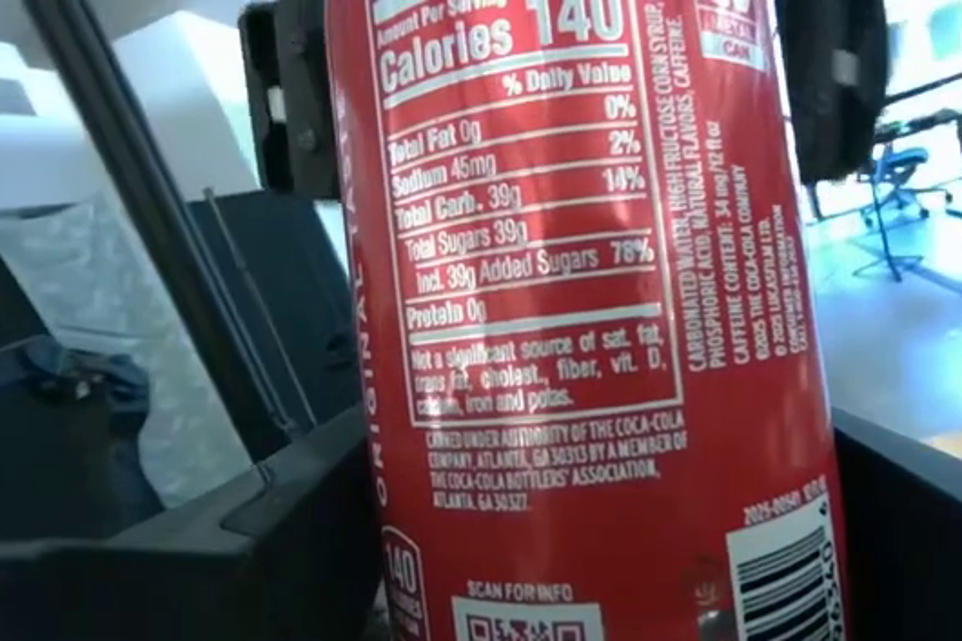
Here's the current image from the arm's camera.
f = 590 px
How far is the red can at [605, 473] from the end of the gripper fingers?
Approximately 4.6 cm.
